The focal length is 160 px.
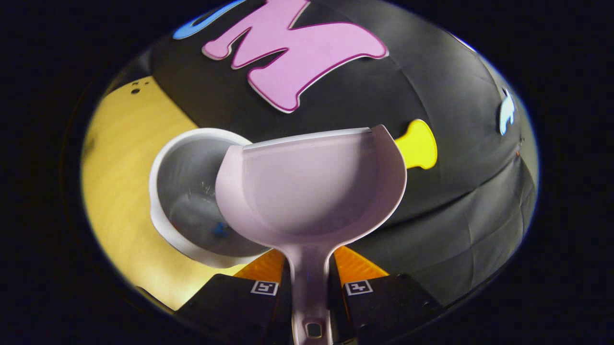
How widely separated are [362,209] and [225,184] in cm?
15.3

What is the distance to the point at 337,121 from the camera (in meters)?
0.33

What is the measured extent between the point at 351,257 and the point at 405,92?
0.37 meters

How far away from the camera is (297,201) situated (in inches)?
6.50

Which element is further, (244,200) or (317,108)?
(317,108)

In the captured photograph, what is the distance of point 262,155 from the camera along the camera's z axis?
18.4 centimetres

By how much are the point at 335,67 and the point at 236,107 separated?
0.28 metres

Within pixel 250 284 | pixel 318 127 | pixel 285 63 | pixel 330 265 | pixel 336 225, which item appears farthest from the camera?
pixel 318 127

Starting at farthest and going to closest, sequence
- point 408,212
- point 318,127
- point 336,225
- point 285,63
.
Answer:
point 408,212 > point 318,127 > point 285,63 > point 336,225

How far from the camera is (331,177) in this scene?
167 mm

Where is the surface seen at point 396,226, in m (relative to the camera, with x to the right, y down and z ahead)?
(0.376, 0.241, 0.542)

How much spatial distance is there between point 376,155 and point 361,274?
0.466 ft

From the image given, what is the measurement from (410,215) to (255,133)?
66.8 centimetres

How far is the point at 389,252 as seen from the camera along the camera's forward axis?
530 millimetres

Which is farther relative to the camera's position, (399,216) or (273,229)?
(399,216)

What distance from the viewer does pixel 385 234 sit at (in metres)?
0.55

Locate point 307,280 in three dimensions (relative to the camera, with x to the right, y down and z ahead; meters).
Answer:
(-0.001, 0.082, 0.085)

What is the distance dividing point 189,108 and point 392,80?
627 mm

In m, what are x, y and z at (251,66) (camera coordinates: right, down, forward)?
(-0.132, -0.291, 0.252)

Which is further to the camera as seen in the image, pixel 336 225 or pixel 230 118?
pixel 230 118

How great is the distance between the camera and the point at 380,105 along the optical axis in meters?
0.29

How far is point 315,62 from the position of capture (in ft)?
0.77

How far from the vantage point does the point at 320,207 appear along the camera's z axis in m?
0.16
